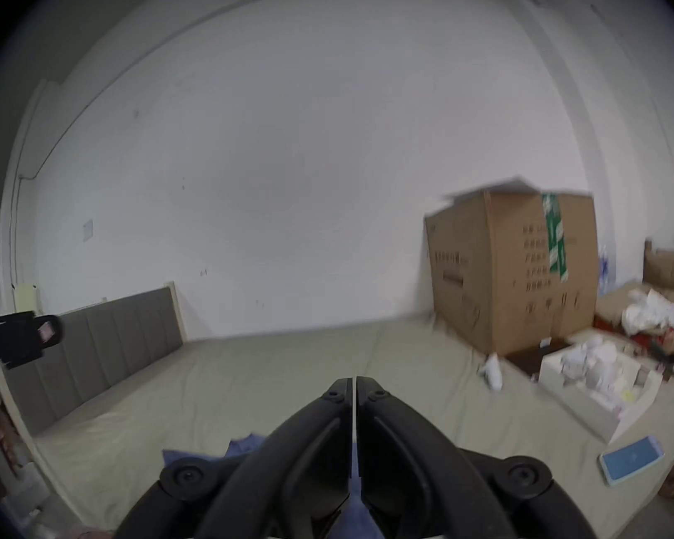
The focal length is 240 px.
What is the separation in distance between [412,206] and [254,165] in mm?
885

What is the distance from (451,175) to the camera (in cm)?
111.4

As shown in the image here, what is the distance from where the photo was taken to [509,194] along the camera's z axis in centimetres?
53.0

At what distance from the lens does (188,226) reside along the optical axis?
124.0cm

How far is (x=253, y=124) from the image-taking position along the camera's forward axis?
1.17m

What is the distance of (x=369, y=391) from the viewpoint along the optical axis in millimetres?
88

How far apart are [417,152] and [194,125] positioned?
139.0 cm

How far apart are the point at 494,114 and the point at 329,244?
4.295 ft

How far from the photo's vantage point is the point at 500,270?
0.55m

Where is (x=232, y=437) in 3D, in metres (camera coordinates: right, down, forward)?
(-0.247, 0.376, 0.415)

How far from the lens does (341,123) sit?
1133 mm

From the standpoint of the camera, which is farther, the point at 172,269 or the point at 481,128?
the point at 172,269

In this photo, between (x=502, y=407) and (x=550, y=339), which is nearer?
(x=502, y=407)

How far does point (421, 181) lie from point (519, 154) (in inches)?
28.43

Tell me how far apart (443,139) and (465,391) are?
123.3 centimetres

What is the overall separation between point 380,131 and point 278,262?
88.6 cm

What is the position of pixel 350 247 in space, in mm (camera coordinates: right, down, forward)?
(70, -113, 1190)

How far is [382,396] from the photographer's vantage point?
0.08 m

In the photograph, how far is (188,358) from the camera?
3.126 ft

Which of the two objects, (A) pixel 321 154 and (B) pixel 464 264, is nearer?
(B) pixel 464 264

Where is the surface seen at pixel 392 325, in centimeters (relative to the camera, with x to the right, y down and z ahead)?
(25.8, 26.0, 105.7)

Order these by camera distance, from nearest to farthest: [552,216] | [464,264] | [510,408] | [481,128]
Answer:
[510,408] < [552,216] < [464,264] < [481,128]

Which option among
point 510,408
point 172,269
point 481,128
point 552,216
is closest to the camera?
point 510,408
